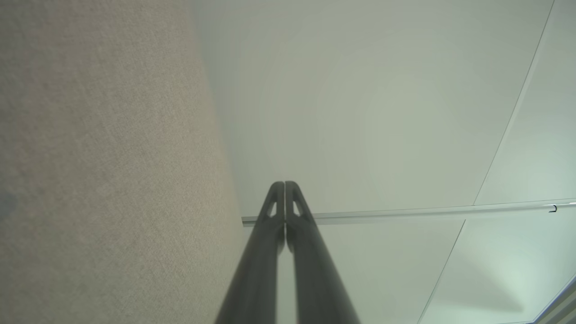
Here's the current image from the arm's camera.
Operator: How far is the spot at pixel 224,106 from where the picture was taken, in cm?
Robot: 68.0 cm.
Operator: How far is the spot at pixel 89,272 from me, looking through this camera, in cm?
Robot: 13.7 cm.
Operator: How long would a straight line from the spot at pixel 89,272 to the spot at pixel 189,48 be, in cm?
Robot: 29.4 cm.
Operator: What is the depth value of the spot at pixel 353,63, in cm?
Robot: 62.4 cm.
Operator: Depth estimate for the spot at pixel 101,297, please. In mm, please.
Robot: 144 mm.
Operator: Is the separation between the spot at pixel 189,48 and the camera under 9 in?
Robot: No.
